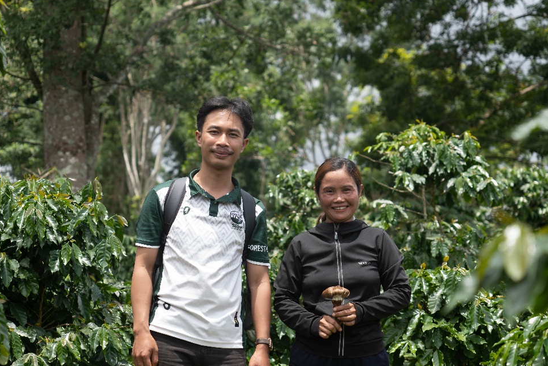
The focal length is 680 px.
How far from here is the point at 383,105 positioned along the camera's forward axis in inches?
550

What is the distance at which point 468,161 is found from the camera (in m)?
4.52

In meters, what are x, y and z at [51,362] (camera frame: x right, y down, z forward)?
(-1.06, 0.86, 3.23)

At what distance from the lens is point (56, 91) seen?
9.13m

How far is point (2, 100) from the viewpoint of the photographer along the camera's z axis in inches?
403

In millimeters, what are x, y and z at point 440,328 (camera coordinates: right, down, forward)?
(832, 726, 3433)

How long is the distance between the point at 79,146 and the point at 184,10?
390 cm

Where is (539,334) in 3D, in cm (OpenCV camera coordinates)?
(102, 59, 267)

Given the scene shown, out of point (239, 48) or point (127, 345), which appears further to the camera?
point (239, 48)

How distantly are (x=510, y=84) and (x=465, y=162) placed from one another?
10.0 m

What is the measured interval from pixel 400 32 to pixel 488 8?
1660 mm

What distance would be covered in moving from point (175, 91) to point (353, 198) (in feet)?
29.2

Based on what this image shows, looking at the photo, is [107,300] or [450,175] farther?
[450,175]

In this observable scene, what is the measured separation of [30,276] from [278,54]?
1056cm

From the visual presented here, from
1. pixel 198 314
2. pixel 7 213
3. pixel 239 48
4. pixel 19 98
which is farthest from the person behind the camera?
pixel 239 48

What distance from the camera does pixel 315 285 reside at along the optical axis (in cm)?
282

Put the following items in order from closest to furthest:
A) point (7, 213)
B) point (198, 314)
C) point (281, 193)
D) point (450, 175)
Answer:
point (198, 314) < point (7, 213) < point (450, 175) < point (281, 193)

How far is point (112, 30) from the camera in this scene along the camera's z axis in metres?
14.0

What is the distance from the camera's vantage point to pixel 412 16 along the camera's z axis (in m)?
11.3

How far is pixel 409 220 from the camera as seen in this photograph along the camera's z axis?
4969 millimetres

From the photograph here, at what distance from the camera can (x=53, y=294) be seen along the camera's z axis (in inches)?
141

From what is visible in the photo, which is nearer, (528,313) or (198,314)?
(198,314)

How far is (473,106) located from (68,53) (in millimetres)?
7860
